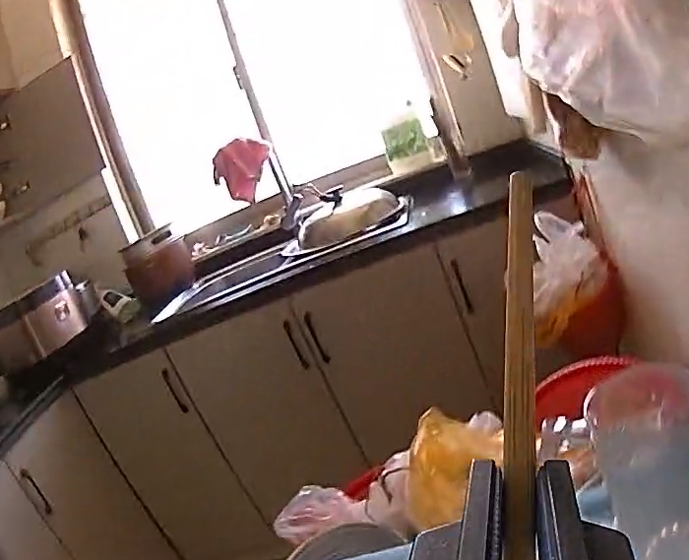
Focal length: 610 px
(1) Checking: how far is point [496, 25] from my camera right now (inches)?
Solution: 54.1 in
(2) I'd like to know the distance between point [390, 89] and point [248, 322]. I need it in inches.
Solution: 34.9 in
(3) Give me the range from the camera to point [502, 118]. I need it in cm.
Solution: 171.6 cm
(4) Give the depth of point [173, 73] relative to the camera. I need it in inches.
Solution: 77.6 in
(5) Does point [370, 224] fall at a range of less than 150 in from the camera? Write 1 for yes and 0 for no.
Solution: 1
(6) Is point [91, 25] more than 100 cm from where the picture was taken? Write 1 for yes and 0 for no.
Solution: 1
